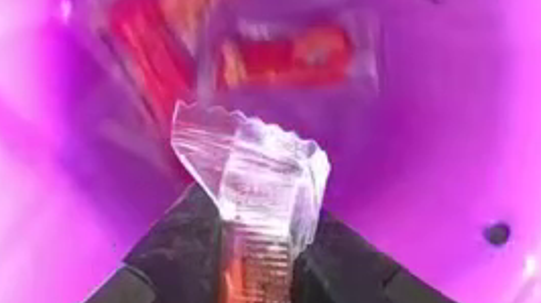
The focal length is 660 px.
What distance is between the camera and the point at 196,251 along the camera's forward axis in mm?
78

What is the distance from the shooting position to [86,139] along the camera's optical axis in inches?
10.75

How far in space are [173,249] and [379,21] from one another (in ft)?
0.659

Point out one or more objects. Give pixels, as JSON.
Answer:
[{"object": "small candy", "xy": [247, 184]}]

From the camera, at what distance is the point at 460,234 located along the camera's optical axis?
209mm

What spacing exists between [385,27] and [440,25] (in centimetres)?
3.7

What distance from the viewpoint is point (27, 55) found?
9.03 inches

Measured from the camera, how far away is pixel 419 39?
242 millimetres

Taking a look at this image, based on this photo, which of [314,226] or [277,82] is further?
[277,82]

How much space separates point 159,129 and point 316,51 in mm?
72

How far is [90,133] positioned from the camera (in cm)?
27.3

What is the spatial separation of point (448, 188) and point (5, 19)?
152 millimetres

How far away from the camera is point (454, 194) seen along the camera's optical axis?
0.715ft

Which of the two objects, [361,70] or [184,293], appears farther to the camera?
[361,70]

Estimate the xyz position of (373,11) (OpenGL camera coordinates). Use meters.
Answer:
(0.039, 0.055, -0.261)

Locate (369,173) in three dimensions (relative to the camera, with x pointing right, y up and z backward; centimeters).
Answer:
(3.8, -0.8, -27.1)

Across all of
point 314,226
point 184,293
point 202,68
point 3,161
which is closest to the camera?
point 184,293

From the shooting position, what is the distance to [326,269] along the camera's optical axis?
76 mm
